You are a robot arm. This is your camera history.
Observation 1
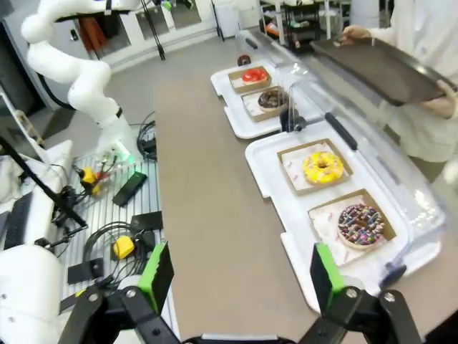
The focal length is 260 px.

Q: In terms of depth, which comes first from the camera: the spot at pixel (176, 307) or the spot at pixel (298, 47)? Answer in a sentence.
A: The spot at pixel (176, 307) and the spot at pixel (298, 47) differ in depth, and the closer of them is the spot at pixel (176, 307).
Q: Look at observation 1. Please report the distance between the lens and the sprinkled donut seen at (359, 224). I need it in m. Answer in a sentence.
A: Looking through the camera, the sprinkled donut seen at (359, 224) is about 0.44 m away.
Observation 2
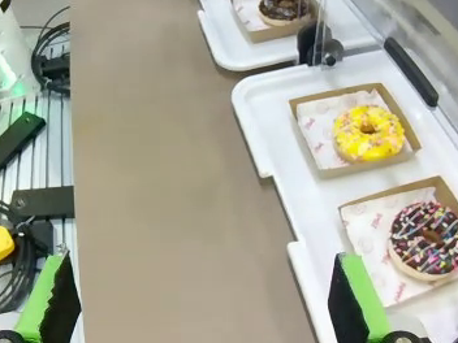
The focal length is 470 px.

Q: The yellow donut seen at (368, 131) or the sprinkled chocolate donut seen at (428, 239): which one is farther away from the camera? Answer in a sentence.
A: Of the yellow donut seen at (368, 131) and the sprinkled chocolate donut seen at (428, 239), the more remote from the camera is the yellow donut.
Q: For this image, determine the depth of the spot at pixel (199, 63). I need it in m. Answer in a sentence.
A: The image puts the spot at pixel (199, 63) at a depth of 0.75 m.
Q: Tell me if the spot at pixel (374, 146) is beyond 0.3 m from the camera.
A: yes
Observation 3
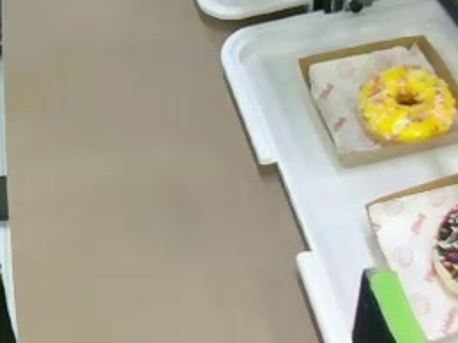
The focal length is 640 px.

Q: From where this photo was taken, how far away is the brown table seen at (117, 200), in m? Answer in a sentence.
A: From the lens, the brown table seen at (117, 200) is about 0.59 m away.
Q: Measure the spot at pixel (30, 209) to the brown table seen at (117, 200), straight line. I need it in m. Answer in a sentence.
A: The distance of the spot at pixel (30, 209) from the brown table seen at (117, 200) is about 0.08 m.
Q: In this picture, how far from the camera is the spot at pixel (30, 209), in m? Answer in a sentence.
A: Along the camera's viewing axis, the spot at pixel (30, 209) is 0.59 m out.
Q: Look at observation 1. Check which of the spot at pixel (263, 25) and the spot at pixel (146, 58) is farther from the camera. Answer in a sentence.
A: Checking the spot at pixel (263, 25) against the spot at pixel (146, 58), the farther from the camera turns out to be the spot at pixel (146, 58).
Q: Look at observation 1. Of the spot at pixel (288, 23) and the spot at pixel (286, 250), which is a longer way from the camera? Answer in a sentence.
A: Ranking the spot at pixel (288, 23) and the spot at pixel (286, 250) by depth, the farther comes out as the spot at pixel (288, 23).
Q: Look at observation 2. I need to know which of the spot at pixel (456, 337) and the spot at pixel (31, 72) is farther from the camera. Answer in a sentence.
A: Between the spot at pixel (456, 337) and the spot at pixel (31, 72), the more distant from the lens is the spot at pixel (31, 72).
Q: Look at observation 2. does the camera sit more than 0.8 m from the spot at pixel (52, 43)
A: yes
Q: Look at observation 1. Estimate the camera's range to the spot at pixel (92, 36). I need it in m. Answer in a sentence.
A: As far as I can tell, the spot at pixel (92, 36) is 3.10 m from the camera.
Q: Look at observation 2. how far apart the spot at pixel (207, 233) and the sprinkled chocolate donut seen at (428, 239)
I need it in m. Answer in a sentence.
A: A straight line from the spot at pixel (207, 233) to the sprinkled chocolate donut seen at (428, 239) would be 0.26 m long.
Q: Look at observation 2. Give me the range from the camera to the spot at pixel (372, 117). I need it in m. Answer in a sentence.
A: From where the picture was taken, the spot at pixel (372, 117) is about 0.60 m away.
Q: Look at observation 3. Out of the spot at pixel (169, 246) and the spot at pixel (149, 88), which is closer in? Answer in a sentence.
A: Between the spot at pixel (149, 88) and the spot at pixel (169, 246), the nearer to the camera turns out to be the spot at pixel (169, 246).
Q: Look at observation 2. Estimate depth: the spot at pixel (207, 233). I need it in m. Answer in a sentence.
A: In camera coordinates, the spot at pixel (207, 233) has a depth of 0.56 m.
